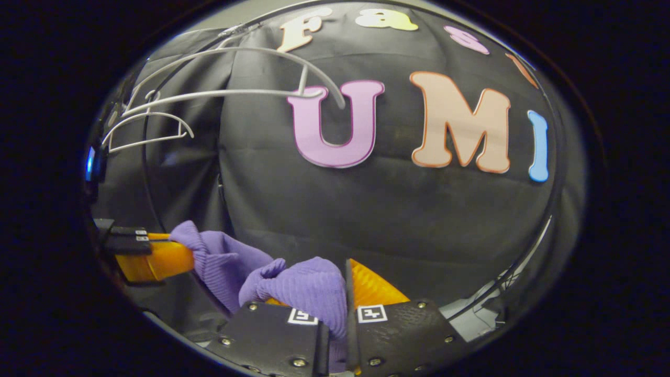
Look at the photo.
From the camera, how far is the point at (371, 289) (inches)? 3.5 inches
Let me know the depth of the point at (314, 174). [inches] 20.9 inches
What's the extra depth of the point at (430, 228) beyond the cloth at (308, 290) (inches)? 15.3 inches
How far from the camera would you say the point at (371, 125) is (inches)? 16.9 inches
Distance of the point at (243, 232) from camera < 60 inches? Answer yes or no. Yes
What's the range from the camera to the point at (459, 167) (inches)? 15.0 inches
